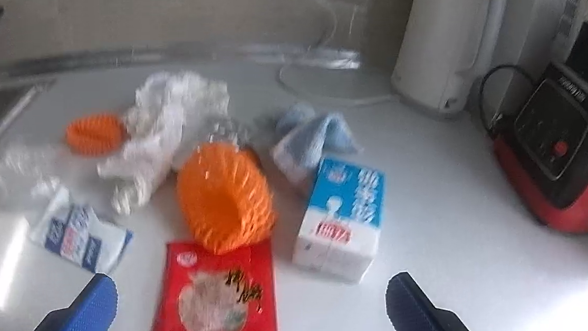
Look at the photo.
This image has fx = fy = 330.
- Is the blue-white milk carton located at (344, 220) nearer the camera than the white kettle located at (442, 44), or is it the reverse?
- Closer: the blue-white milk carton
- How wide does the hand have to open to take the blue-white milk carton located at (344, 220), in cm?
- Something like 6.5 cm.
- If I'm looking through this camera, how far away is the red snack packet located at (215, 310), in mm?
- Close to 232 mm.
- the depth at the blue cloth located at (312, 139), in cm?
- Maybe 30.2 cm.
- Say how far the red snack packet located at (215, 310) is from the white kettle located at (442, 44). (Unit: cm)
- Roughly 46.9 cm in a straight line.
